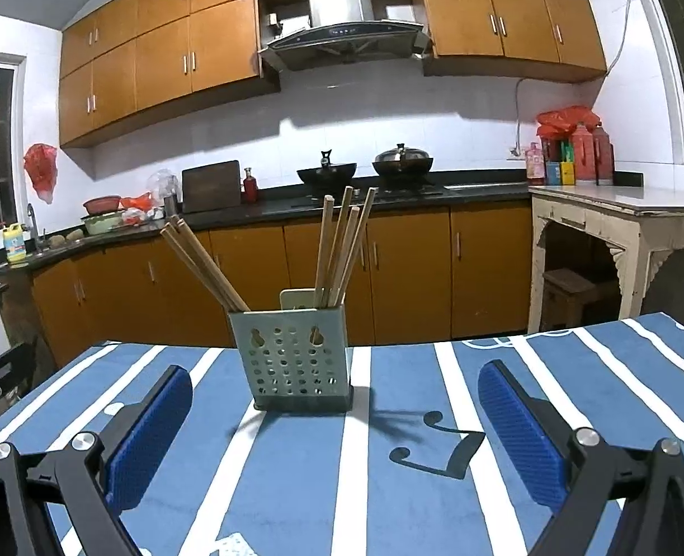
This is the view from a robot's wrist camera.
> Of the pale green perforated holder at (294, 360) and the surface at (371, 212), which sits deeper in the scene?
The surface at (371, 212).
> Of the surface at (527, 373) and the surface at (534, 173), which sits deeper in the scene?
The surface at (534, 173).
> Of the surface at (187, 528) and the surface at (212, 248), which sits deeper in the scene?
The surface at (212, 248).
